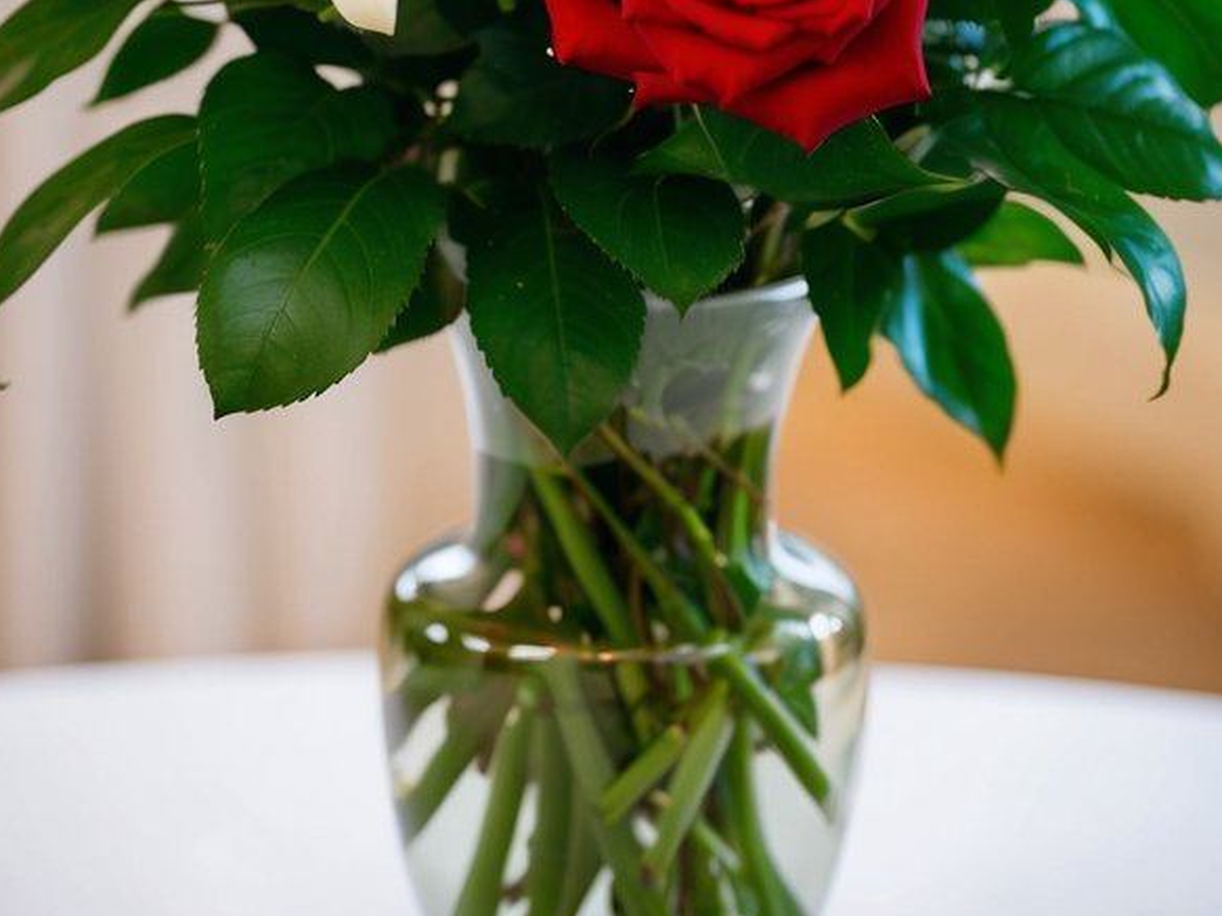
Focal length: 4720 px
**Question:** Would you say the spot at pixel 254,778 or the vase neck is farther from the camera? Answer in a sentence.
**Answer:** Measured from the camera, the farther of the spot at pixel 254,778 and the vase neck is the spot at pixel 254,778.

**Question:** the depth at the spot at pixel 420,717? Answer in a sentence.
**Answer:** Judging by eye, the spot at pixel 420,717 is 1.3 m from the camera.

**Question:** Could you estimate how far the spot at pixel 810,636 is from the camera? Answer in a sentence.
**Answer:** From the viewpoint of this photo, the spot at pixel 810,636 is 1.3 m away.

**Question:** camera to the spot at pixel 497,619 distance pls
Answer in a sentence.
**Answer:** The depth of the spot at pixel 497,619 is 1.3 m.

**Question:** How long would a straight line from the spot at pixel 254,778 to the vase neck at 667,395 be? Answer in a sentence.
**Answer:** The spot at pixel 254,778 and the vase neck at 667,395 sit about 0.4 m from each other.

